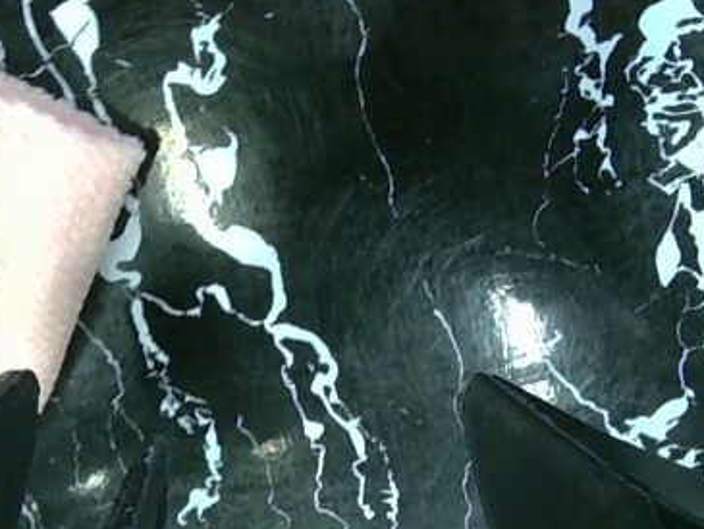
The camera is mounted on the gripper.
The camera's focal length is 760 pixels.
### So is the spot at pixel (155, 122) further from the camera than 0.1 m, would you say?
yes

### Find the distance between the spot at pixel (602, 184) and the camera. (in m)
Maybe 0.229 m.

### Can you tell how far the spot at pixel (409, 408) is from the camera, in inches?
I'd say 10.2 in.

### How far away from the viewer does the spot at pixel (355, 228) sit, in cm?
That's 24.2 cm.

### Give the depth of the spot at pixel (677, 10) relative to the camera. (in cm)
Estimated at 21.3 cm.

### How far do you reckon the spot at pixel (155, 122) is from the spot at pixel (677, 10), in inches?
They're about 6.0 in apart.

